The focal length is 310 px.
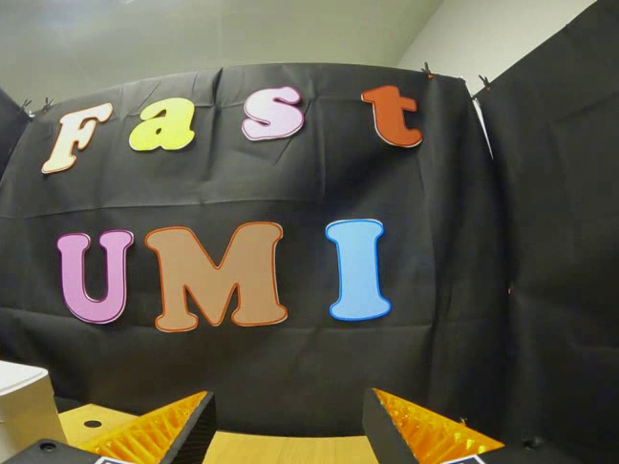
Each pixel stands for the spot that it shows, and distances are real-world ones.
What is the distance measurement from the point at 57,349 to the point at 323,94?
1.212 meters

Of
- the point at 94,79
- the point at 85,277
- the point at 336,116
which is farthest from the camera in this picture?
the point at 94,79

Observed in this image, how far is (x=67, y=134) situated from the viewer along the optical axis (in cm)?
82.4

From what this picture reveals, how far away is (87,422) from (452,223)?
3.903ft

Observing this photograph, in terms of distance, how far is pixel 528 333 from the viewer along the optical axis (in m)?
0.663

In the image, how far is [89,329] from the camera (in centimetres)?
68.3

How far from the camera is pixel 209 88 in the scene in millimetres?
944

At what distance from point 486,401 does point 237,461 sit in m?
0.695

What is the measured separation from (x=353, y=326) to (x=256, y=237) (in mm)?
350

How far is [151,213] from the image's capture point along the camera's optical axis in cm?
80.0

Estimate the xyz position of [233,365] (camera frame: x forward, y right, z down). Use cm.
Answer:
(70.0, -18.6, 37.1)

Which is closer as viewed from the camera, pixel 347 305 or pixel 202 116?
pixel 347 305

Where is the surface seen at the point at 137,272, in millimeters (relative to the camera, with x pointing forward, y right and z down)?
(754, -464, 110)

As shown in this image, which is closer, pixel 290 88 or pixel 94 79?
pixel 290 88

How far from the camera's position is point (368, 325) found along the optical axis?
72.4 cm

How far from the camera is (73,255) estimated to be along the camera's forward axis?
0.719 meters

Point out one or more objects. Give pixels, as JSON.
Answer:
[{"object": "bin", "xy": [6, 408]}]

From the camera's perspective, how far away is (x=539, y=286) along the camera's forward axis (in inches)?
26.15
